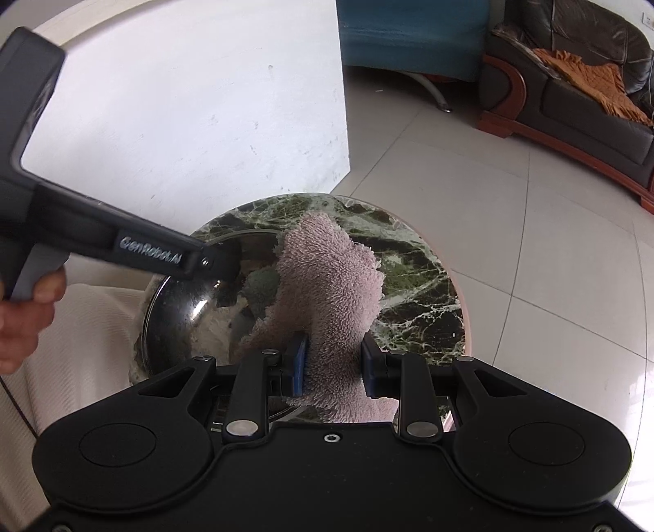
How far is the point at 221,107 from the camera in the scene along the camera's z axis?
52.4 centimetres

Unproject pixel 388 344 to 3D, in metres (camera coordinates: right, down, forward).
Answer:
(0.041, 0.056, 0.215)

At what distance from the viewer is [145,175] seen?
444 millimetres

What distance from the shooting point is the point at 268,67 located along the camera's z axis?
575 millimetres

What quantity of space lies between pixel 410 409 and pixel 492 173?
1.28 metres

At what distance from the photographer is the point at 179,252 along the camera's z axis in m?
0.13

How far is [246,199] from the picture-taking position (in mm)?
711

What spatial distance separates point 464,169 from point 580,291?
660 millimetres

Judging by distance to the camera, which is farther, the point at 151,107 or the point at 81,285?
the point at 151,107

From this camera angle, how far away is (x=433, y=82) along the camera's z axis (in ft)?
4.79

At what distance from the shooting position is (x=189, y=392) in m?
0.07

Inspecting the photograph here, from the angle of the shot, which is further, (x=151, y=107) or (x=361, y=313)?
(x=151, y=107)

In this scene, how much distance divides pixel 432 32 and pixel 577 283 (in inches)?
56.34

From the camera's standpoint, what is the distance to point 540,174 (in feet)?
3.54

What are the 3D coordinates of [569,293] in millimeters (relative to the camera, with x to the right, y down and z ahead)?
(751, 83, 750)

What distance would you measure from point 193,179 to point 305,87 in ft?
1.33

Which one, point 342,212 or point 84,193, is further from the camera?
point 84,193

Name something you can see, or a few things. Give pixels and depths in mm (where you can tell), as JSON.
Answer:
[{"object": "sofa", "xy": [572, 102]}, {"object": "cloth", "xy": [327, 278], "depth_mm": 143}, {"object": "bowl", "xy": [192, 311], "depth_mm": 168}, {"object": "floor", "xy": [531, 246], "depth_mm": 870}, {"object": "round counter", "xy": [417, 287], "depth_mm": 241}, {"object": "wall", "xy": [184, 123], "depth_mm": 467}]
